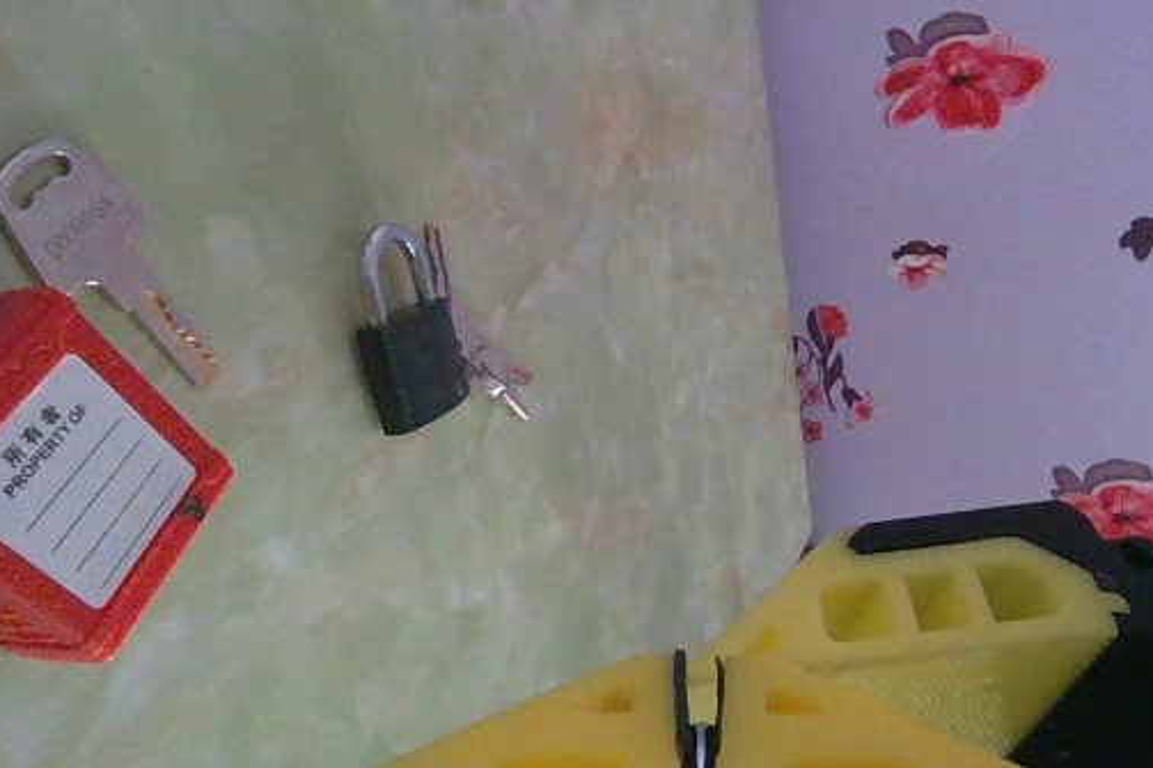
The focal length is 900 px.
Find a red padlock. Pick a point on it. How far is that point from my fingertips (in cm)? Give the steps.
Where the fingertips would meet: pixel (700, 648), depth ~ 9.5 cm
Red padlock: pixel (85, 482), depth ~ 13.5 cm
Forward = object depth - fingertip depth = 13.5 - 9.5 = 4.0 cm
Right of the fingertips ~ -9.3 cm
Down from the fingertips ~ -1.2 cm
Distance = sqrt(forward**2 + right**2 + down**2) = sqrt(4.0**2 + (-9.3)**2 + (-1.2)**2) = 10.2 cm
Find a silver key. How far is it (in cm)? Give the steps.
Pixel: (76, 228)
Opposite edges: (9, 160), (216, 367)
Size in the image = sqrt((216 - 9)**2 + (367 - 160)**2) = 293 px
Real size ~ 5.1 cm
Distance from the camera = focal length * real size / size in the image = 900 * 5.1 / 293 = 15.7 cm
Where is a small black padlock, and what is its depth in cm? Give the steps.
Pixel: (411, 361)
Opposite edges: (377, 229), (428, 422)
Size in the image = sqrt((428 - 377)**2 + (422 - 229)**2) = 200 px
Real size ~ 5.0 cm
Distance from the camera = focal length * real size / size in the image = 900 * 5.0 / 200 = 22.5 cm
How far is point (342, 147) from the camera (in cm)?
22.4
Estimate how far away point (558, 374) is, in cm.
32.6
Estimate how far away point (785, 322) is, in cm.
66.6
